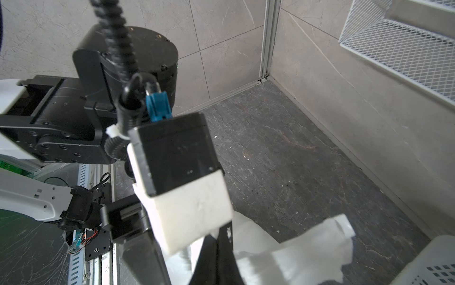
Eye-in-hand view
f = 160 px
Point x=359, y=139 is 4.1 cm above the floor.
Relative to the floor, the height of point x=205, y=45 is 18.0 cm.
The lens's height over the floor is 46.6 cm.
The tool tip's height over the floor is 36.0 cm.
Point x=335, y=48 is 20.2 cm above the floor.
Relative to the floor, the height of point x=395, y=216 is 0.0 cm.
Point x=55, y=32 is 33.2 cm above the floor.
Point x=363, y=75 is 18.3 cm above the floor.
